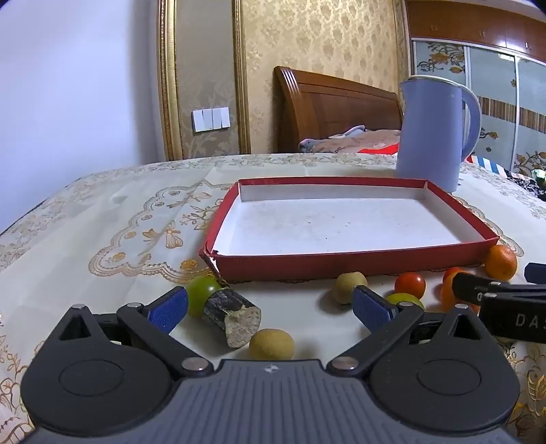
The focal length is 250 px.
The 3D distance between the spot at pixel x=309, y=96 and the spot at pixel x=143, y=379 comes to 1478 millimeters.
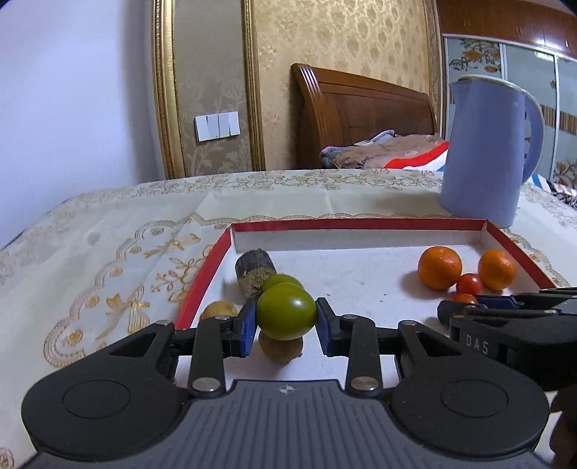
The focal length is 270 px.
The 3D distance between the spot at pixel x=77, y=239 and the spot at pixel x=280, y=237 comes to 349 millimeters.
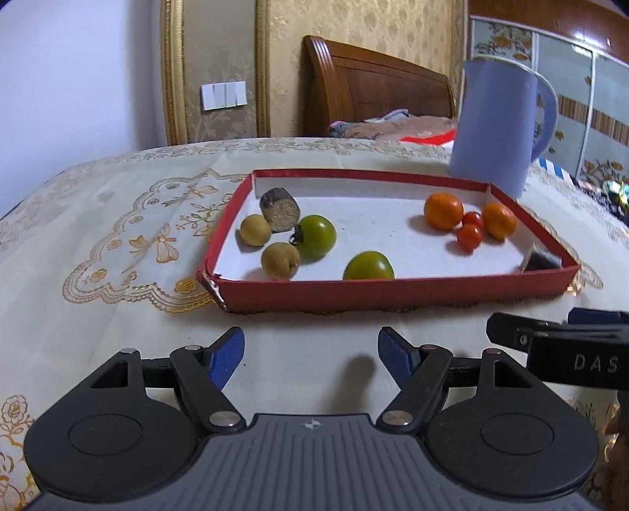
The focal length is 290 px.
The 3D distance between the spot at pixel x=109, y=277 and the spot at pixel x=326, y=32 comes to 1408 millimeters.
